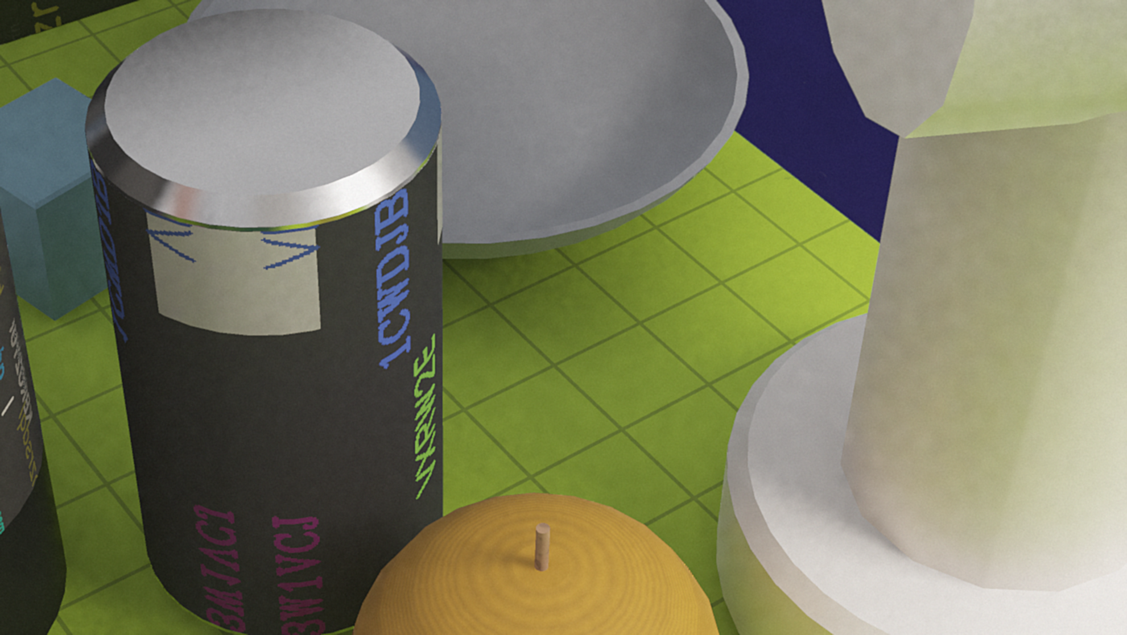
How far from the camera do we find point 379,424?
0.410 meters

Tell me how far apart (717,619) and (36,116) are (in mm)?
211

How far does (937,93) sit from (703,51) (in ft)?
0.843

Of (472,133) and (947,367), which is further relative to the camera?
(472,133)

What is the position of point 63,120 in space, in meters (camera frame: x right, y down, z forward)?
(-0.124, -0.049, 0.517)

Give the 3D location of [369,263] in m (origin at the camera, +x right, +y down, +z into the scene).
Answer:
(-0.035, -0.010, 0.380)

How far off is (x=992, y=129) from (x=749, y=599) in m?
0.136

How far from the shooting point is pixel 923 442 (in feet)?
1.328

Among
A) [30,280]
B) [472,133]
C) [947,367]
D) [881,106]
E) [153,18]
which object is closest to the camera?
[881,106]

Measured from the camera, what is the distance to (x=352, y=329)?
1.274ft

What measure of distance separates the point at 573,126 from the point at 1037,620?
220 mm

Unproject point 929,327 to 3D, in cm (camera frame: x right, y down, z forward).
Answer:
(6.8, 0.2, 38.9)

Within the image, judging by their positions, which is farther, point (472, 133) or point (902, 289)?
point (472, 133)

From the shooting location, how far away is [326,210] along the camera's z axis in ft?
1.207

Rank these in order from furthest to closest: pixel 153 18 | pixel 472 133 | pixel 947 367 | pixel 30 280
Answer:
pixel 153 18 > pixel 472 133 > pixel 30 280 > pixel 947 367

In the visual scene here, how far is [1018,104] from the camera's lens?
0.325 meters

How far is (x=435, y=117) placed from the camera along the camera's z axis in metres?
0.389

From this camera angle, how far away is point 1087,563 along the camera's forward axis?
41.7 cm

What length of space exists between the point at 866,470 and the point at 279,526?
0.120m

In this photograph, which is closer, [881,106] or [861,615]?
[881,106]

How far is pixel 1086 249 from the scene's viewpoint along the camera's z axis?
1.177 feet

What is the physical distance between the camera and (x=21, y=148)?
50.9 cm

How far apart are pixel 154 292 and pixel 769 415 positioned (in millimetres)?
141
